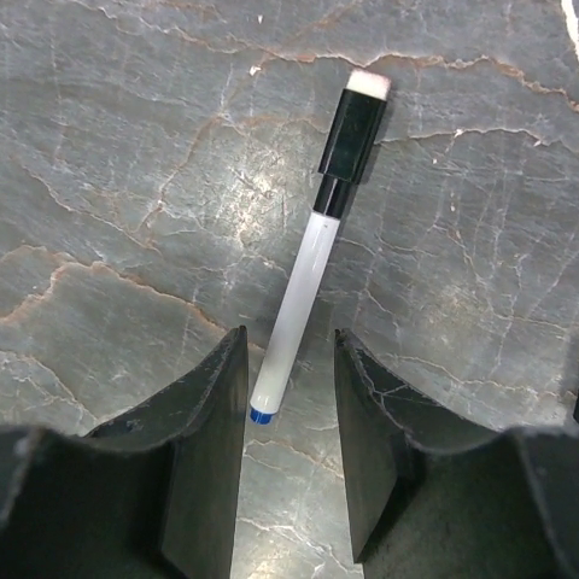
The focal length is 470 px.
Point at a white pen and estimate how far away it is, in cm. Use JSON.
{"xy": [364, 95], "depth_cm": 12.7}
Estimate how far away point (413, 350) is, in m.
0.15
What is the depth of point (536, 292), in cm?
14.2
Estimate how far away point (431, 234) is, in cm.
14.3
